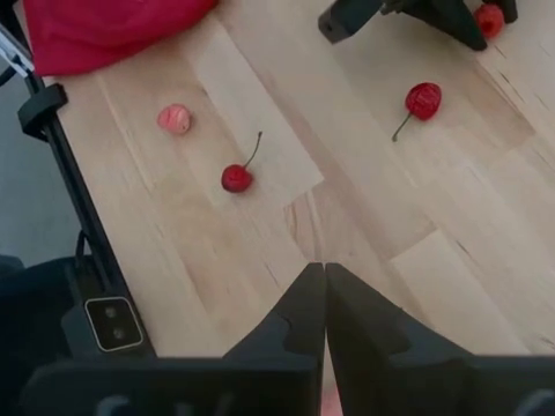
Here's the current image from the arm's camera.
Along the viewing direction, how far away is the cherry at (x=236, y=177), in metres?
I'd say 0.302 metres.
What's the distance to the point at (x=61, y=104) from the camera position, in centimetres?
Maybe 40.2 centimetres.
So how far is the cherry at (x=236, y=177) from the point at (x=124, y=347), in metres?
My estimate is 0.155 metres.
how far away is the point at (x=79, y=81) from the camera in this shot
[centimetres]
It's about 40.4 centimetres away.
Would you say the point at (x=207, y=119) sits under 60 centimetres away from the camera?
Yes.
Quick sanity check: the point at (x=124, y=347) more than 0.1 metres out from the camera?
Yes.
